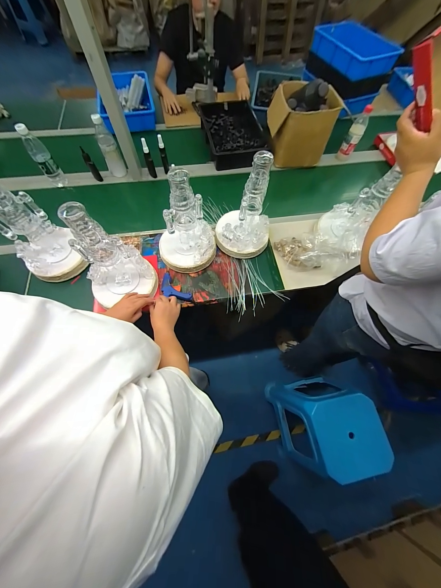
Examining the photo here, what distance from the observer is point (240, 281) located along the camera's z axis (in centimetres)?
77.1

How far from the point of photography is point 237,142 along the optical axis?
971mm

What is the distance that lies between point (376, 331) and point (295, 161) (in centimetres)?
85.3

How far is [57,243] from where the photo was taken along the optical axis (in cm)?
74.2

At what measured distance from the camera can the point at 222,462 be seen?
1167 millimetres

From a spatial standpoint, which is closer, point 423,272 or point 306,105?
point 423,272

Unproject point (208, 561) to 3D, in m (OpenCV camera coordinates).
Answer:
(-0.054, 1.208, 0.937)

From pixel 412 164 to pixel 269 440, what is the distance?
1354 mm

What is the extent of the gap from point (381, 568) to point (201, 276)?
4.515 feet

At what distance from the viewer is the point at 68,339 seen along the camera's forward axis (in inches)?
10.19

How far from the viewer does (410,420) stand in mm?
1367

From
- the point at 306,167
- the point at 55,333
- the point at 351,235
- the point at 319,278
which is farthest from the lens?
the point at 306,167

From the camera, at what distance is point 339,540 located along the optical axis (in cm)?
96.7

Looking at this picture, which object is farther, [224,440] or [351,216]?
[224,440]

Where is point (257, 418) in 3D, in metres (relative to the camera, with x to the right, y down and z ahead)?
(0.222, 0.737, 1.232)

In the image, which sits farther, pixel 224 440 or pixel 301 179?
pixel 224 440

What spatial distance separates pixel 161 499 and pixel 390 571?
1.360m

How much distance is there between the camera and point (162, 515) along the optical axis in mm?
155

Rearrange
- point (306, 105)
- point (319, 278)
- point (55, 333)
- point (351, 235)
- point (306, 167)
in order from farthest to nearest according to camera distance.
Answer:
point (306, 167)
point (306, 105)
point (319, 278)
point (351, 235)
point (55, 333)

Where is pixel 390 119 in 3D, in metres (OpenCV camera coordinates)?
(1.024, -1.046, 1.249)

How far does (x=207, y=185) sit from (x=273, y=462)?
1.550 m

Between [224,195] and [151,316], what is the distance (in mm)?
767

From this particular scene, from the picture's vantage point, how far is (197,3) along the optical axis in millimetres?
965
